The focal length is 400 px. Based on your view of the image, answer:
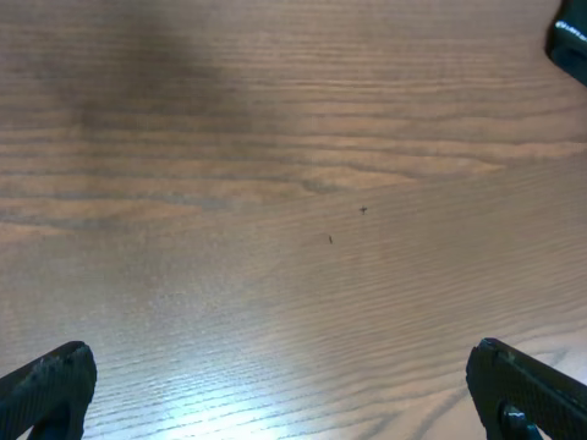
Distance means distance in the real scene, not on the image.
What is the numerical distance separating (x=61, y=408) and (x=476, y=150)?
376 mm

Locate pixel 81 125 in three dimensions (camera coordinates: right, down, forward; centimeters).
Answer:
(-14.2, -6.3, 26.1)

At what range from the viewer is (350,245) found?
12.45 inches

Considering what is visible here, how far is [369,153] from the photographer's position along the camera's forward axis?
332 millimetres

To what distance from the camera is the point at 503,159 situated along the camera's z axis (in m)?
0.379

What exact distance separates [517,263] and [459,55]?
0.663ft

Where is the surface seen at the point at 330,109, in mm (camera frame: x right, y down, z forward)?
(30, -90, 325)

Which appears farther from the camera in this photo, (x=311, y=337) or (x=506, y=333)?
(x=506, y=333)

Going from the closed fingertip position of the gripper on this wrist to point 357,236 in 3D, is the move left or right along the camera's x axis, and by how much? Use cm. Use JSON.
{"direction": "right", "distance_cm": 5.4}

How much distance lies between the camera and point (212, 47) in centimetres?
29.7

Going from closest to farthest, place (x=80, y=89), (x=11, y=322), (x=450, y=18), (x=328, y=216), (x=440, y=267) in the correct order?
(x=11, y=322)
(x=80, y=89)
(x=328, y=216)
(x=440, y=267)
(x=450, y=18)

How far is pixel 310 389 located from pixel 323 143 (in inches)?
7.41

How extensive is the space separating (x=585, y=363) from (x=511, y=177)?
192mm

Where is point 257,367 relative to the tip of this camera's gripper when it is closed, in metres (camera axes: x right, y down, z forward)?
(-0.022, 0.071, 0.187)

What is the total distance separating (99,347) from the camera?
250 millimetres

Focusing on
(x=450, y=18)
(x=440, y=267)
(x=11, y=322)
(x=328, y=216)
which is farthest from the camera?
(x=450, y=18)

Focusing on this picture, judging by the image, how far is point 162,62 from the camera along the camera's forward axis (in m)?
0.283

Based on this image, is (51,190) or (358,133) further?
(358,133)

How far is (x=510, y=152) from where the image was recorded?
383 mm

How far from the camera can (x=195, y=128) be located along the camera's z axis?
28.6 centimetres

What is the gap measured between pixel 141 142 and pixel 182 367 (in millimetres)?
156

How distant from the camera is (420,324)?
1.080 feet

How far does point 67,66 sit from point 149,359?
0.204 metres

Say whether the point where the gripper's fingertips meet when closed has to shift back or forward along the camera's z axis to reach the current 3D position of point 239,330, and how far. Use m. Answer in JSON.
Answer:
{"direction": "forward", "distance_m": 0.185}

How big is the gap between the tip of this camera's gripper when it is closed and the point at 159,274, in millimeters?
193

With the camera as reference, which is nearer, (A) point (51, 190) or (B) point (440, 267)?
(A) point (51, 190)

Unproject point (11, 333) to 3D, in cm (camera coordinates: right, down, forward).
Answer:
(-17.1, 6.9, 23.4)
